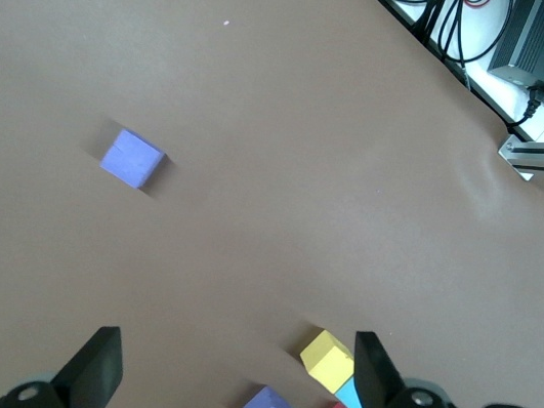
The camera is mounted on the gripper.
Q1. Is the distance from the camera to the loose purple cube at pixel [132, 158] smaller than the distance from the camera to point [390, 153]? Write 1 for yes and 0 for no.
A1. 1

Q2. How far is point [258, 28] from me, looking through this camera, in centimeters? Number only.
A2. 59.8

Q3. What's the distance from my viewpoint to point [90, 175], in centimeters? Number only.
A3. 59.4

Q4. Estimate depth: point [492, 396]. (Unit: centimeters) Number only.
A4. 75.7

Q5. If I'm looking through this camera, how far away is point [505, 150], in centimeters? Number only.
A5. 68.2

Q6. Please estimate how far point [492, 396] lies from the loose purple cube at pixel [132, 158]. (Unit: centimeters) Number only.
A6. 77.4

